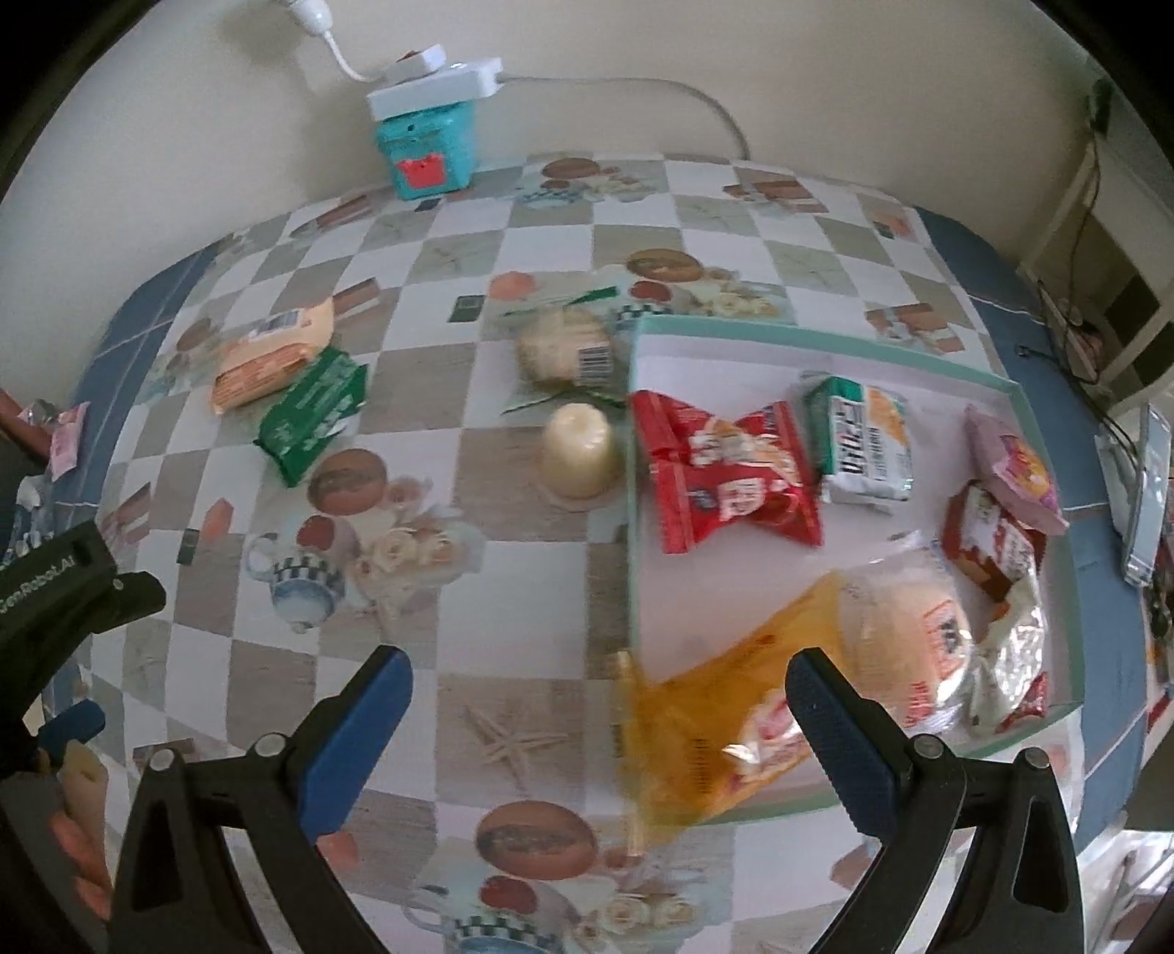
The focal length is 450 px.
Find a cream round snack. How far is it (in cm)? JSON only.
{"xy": [580, 452], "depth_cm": 19.1}
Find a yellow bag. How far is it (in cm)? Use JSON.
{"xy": [727, 734], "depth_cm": 12.4}
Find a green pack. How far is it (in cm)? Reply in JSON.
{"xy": [316, 415], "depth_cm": 21.1}
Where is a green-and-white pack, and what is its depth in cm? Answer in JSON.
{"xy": [866, 441], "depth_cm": 19.6}
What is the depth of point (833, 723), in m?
0.076
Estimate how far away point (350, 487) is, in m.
0.222
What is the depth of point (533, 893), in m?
0.150
